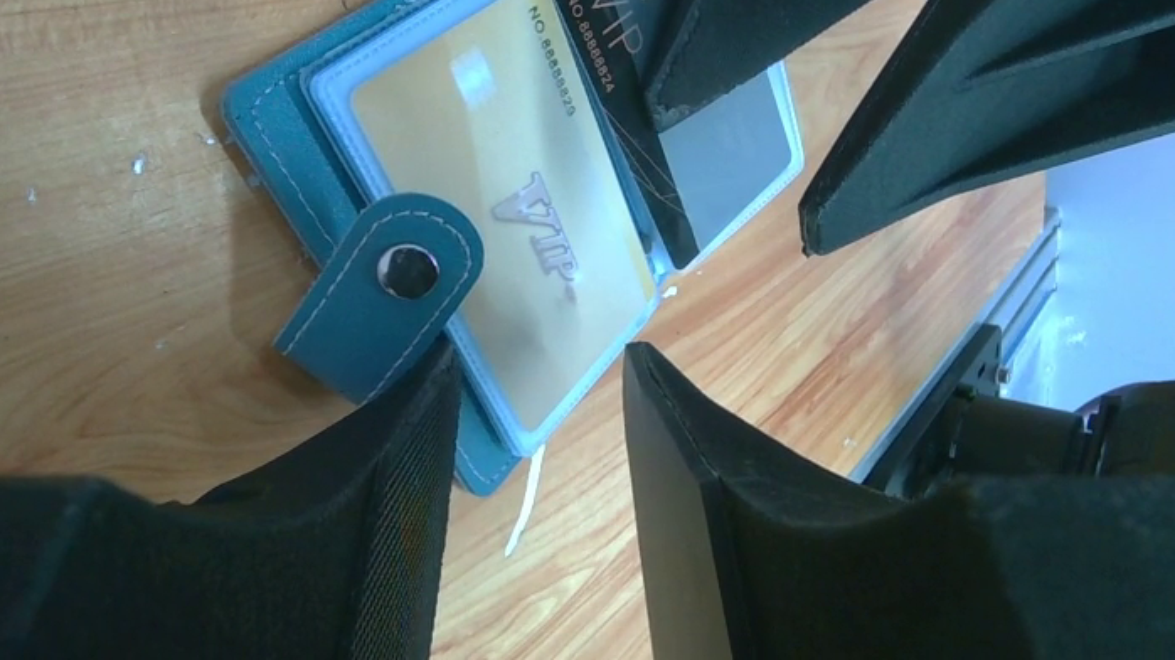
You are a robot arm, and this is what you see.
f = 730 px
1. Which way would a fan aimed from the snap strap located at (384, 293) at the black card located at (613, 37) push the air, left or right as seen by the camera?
right
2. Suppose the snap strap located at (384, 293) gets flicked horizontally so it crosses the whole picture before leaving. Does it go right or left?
right
